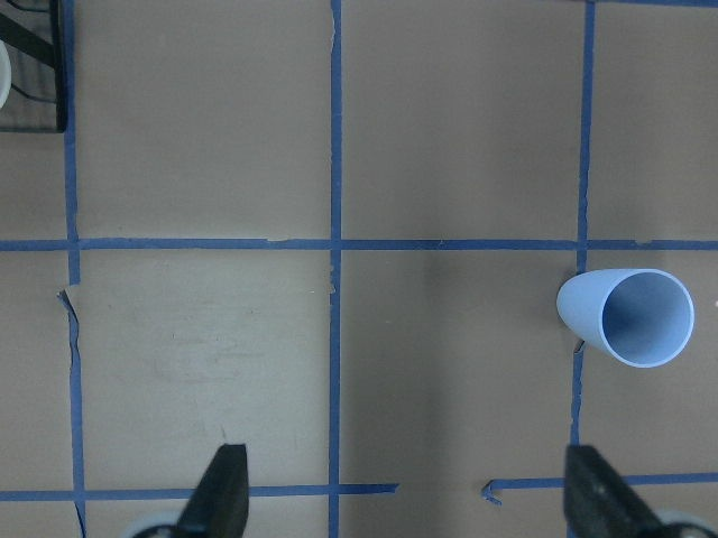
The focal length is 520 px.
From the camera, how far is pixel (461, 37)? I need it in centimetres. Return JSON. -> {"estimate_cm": 49}
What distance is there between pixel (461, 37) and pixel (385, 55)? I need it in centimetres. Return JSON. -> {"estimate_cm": 7}
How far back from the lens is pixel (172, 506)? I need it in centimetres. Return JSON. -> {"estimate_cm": 50}
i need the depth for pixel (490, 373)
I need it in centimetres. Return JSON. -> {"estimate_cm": 51}
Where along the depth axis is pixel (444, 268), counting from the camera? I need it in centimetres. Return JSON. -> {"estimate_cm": 50}
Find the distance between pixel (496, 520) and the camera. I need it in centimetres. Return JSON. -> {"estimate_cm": 52}
